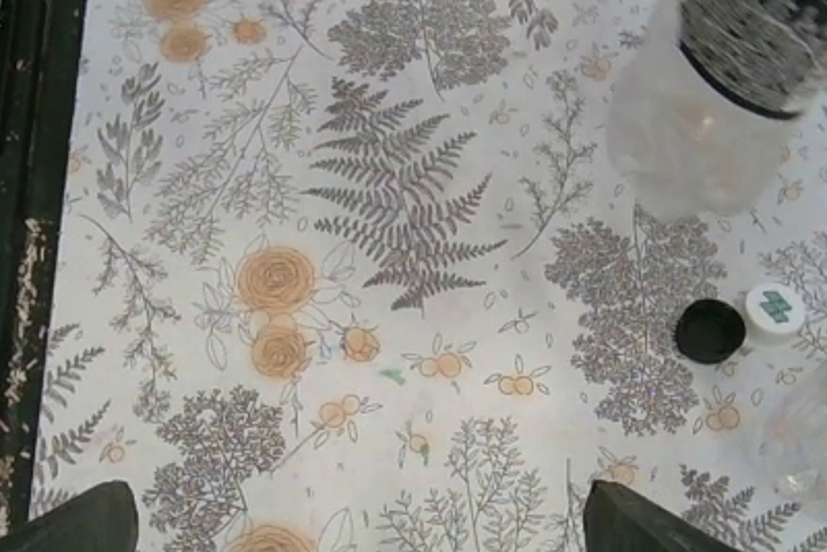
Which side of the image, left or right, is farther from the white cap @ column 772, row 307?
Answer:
Left
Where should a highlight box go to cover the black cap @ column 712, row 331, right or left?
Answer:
Right
